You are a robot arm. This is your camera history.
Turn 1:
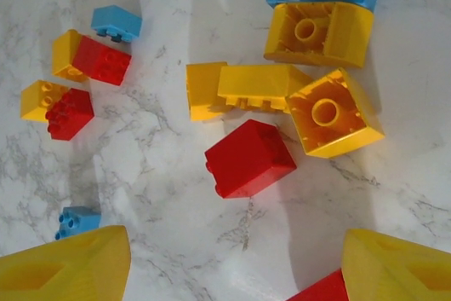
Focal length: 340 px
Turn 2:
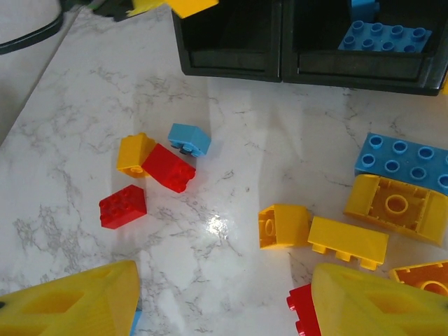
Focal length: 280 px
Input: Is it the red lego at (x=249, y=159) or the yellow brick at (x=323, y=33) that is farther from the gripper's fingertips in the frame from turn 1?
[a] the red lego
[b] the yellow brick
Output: b
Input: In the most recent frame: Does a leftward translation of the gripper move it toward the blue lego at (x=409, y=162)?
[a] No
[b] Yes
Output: a
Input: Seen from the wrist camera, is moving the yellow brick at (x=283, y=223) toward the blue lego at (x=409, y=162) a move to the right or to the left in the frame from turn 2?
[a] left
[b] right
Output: b
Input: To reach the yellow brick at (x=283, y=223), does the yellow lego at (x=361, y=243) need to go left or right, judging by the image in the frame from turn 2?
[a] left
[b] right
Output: a
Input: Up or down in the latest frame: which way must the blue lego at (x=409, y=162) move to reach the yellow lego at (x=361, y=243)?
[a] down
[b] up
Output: a
